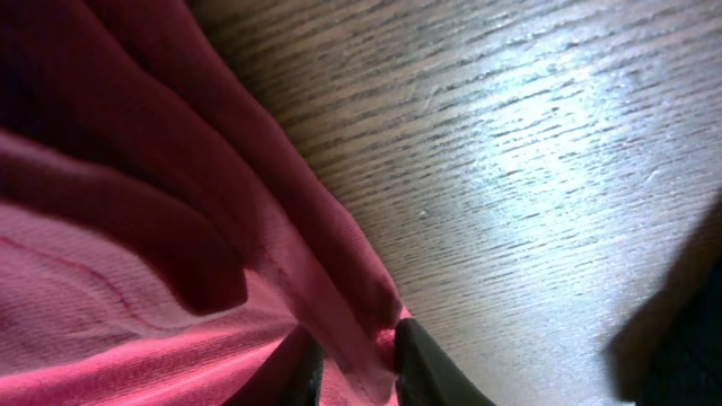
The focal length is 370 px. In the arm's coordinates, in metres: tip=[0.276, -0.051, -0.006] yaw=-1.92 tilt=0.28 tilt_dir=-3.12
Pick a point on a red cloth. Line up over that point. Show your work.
Red cloth: pixel (172, 213)
Where the gripper would land: (356, 336)
Offset right in the image ≈ -0.030 m
Offset up in the image ≈ 0.049 m
Image right, in the arm's axes = (cos(yaw), sin(yaw)) = (cos(-1.92), sin(-1.92)) = (-0.342, -0.940)
Image up, in the arm's axes = (-sin(yaw), cos(yaw)) = (0.940, -0.342)
Move = offset right × image right + offset up × image up = -0.030 × (-0.342, -0.940) + 0.049 × (0.940, -0.342) = (0.056, 0.011) m
New position = tip + move = (0.276, -0.051) + (0.056, 0.011) = (0.332, -0.040) m
Length of the move = √(0.056² + 0.011²) = 0.057 m
Already lined up (within 0.02 m)? 0.057 ≥ 0.02, so no
